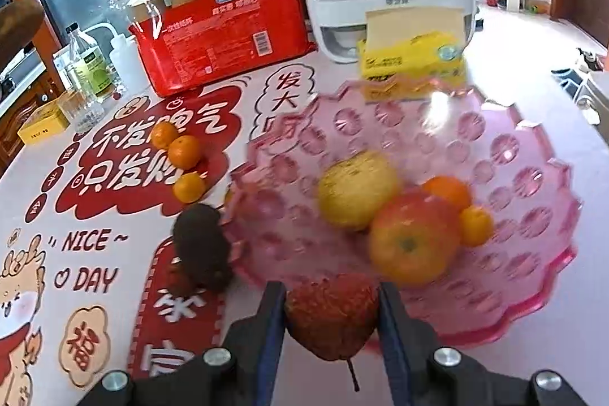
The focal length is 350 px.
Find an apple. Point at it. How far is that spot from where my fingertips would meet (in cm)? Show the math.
Where the fingertips would meet: at (333, 296), depth ≈ 12.9 cm
Apple: at (415, 234), depth ≈ 23.1 cm
Ahead = object depth - fingertip depth = 23.1 - 12.9 = 10.2 cm
Right of the fingertips ≈ 5.7 cm
Down from the fingertips ≈ -1.4 cm
Total distance = sqrt(ahead^2 + right^2 + down^2) = sqrt(10.2^2 + 5.7^2 + (-1.4)^2) = 11.8 cm
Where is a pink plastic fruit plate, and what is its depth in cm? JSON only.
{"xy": [459, 134], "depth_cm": 32.2}
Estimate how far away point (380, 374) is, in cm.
22.7
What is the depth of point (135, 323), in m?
0.281
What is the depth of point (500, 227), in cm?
26.2
